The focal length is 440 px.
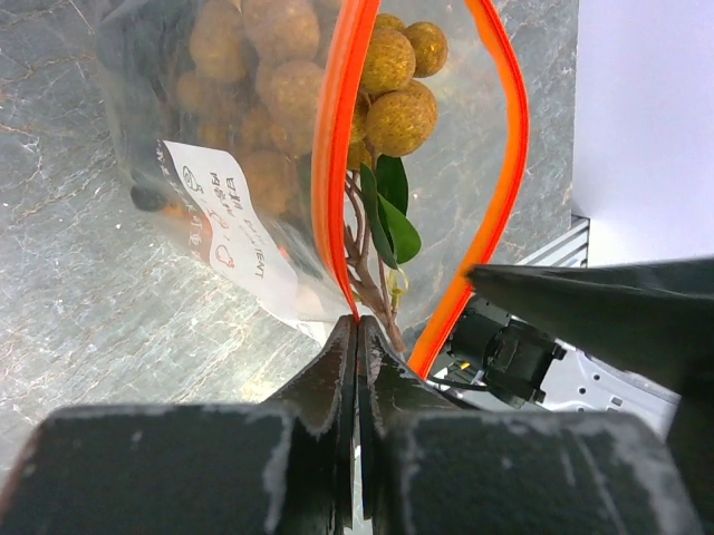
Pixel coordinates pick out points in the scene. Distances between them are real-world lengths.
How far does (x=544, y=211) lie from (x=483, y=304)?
0.185m

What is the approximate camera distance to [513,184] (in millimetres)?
194

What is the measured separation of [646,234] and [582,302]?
2.064 feet

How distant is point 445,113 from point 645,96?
0.299 m

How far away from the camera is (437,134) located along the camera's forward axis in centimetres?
46.1

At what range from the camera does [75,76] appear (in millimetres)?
269

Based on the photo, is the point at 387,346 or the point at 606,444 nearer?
the point at 606,444

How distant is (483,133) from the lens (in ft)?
1.650

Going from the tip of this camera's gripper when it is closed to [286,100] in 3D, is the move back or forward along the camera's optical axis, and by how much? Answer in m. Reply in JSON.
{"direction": "back", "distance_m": 0.020}

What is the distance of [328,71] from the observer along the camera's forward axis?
0.376ft

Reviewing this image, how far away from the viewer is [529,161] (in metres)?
0.570

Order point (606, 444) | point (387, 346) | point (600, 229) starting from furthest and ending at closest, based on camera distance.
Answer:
1. point (600, 229)
2. point (387, 346)
3. point (606, 444)

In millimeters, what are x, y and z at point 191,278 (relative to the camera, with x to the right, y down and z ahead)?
(-138, 9, 347)

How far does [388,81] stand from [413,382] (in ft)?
0.337

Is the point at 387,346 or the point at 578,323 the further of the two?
the point at 578,323

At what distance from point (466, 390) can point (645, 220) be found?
0.369 metres

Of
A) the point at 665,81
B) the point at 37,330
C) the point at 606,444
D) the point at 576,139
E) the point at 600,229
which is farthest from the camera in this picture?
the point at 600,229

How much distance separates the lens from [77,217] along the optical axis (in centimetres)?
29.0

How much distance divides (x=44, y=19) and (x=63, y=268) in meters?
0.152

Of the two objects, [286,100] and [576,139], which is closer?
[286,100]

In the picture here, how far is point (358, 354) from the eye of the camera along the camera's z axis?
0.351 feet

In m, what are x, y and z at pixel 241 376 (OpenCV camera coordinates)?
(-0.112, 0.101, 0.399)

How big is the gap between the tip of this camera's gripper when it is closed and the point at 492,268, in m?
0.050

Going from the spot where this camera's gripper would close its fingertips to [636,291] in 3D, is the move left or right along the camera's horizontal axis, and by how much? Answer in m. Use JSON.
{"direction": "right", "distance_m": 0.074}

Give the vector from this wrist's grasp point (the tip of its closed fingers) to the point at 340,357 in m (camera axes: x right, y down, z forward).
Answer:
(-0.003, 0.002, -0.046)

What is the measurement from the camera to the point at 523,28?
49.5cm

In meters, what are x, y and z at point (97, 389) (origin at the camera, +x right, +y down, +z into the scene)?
(-0.202, 0.093, 0.328)
